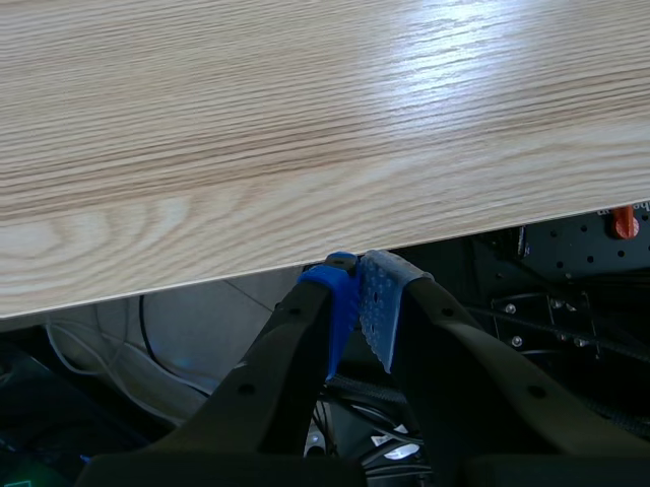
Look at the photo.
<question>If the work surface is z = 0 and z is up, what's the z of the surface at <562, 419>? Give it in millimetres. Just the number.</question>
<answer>97</answer>
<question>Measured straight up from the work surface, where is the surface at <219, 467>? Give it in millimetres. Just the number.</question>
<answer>112</answer>
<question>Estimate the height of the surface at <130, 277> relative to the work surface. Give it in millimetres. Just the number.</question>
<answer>0</answer>
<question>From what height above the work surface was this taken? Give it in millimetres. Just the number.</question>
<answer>156</answer>
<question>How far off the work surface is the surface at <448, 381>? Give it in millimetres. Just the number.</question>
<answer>72</answer>
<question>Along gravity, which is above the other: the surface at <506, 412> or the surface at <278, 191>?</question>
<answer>surface at <506, 412></answer>
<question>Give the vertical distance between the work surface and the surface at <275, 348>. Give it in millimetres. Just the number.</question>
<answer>80</answer>
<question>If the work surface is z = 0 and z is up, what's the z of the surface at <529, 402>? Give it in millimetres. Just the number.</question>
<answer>93</answer>
